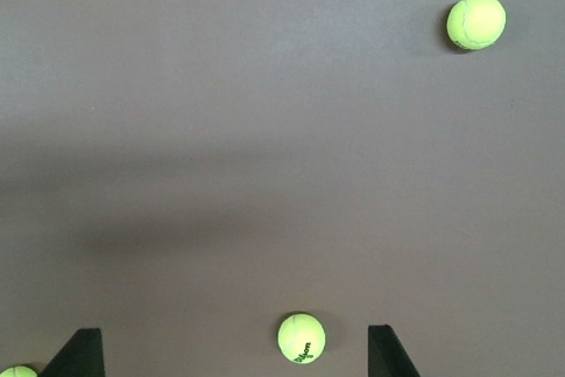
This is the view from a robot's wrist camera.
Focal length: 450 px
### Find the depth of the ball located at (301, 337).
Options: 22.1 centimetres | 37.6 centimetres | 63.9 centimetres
63.9 centimetres

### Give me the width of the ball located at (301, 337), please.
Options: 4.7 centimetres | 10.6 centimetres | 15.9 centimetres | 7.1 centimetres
7.1 centimetres

